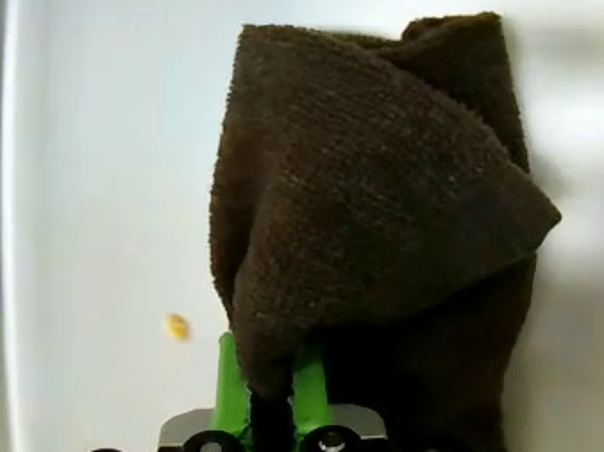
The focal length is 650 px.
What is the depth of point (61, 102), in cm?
19.9
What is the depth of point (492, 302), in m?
0.136
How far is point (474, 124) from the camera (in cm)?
11.6
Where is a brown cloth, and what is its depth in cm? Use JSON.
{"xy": [383, 220], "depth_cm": 11.5}
